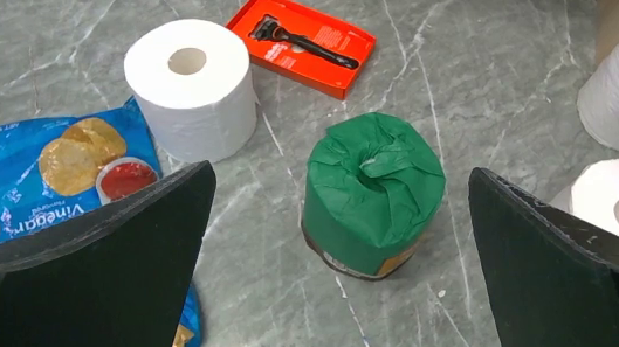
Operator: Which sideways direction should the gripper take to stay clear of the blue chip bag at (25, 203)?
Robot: right
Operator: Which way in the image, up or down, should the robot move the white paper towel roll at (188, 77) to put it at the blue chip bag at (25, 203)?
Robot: down
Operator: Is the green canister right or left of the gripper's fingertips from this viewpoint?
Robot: right
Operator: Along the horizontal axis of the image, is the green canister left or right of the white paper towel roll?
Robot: right
